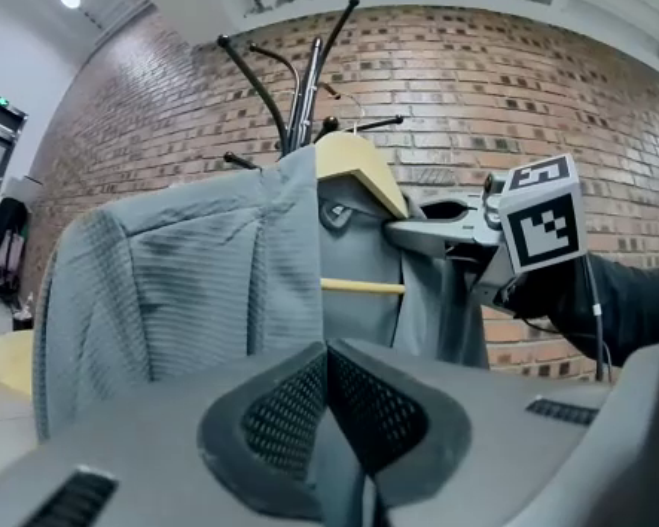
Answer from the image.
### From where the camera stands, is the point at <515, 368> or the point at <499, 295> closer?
The point at <499, 295>

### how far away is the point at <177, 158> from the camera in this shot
Around 84.7 cm

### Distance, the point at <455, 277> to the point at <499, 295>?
Around 4.9 cm

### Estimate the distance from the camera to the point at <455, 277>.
Around 22.6 cm

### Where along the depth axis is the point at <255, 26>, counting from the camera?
Around 94.3 cm

